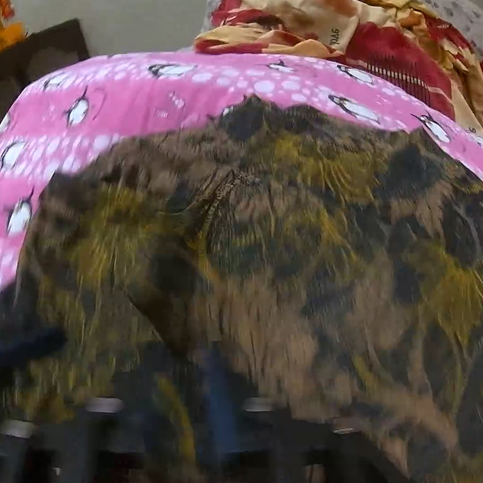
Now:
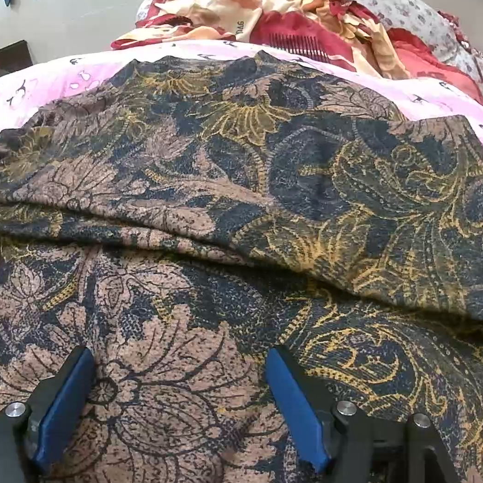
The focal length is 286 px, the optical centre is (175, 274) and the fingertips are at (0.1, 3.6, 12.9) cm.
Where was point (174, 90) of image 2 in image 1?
[328, 181]
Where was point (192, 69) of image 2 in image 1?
[345, 142]
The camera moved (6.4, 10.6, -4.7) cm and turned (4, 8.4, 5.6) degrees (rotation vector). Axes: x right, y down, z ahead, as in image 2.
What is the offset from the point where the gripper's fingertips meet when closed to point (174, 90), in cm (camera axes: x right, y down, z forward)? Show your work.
Same point in image 1: (328, 181)
Lens distortion: too large to triangulate
Estimated depth ≈ 20.6 cm
Right of the camera ≈ -0.1 cm
Down from the camera ≈ -15.6 cm
From the fingertips = (right, down, depth) - fingertips = (-0.1, -15.6, 20.6) - (0.1, 3.6, 12.9) = (-0.2, -19.2, 7.7) cm
Between the fingers? no
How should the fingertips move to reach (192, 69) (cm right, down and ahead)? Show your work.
Same point in image 1: (345, 142)
Lens distortion: too large to triangulate
Estimated depth ≈ 21.3 cm
Right of the camera ≈ 1.5 cm
Down from the camera ≈ -18.9 cm
From the fingertips = (right, down, depth) - fingertips = (1.5, -18.9, 21.3) - (0.1, 3.6, 12.9) = (1.4, -22.5, 8.4) cm
Between the fingers? no
